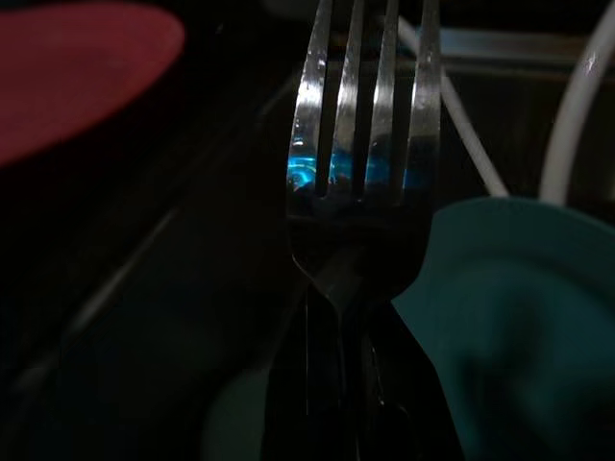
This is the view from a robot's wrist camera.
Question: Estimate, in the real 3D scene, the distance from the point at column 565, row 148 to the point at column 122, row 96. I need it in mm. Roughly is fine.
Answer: 200 millimeters.

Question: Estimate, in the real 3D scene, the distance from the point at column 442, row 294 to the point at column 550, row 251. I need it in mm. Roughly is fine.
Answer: 60 millimeters.

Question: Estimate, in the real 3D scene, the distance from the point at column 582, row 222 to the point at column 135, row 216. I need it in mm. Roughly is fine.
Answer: 194 millimeters.

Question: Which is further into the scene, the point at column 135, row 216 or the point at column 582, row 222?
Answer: The point at column 135, row 216.

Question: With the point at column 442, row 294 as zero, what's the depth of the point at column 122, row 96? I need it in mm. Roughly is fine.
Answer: -35 millimeters.

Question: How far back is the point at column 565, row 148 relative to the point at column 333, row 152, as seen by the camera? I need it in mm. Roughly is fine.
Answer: 77 millimeters.

